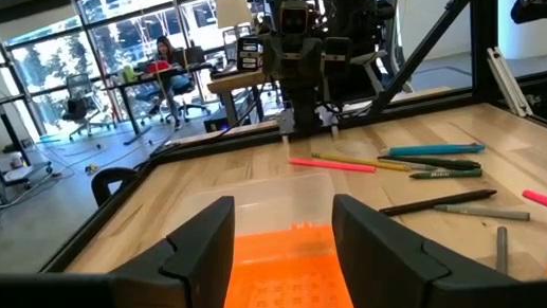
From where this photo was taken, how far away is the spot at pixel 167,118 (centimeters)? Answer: Approximately 393.3 cm.
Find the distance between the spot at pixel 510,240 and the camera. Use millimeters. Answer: Approximately 348 mm.
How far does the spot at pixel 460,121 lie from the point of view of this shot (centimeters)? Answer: Approximately 65.6 cm.
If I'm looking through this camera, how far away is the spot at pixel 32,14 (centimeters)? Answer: Approximately 394.0 cm.
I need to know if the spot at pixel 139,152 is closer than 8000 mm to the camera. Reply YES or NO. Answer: YES.
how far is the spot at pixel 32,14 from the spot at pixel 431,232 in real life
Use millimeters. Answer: Approximately 5040 mm.
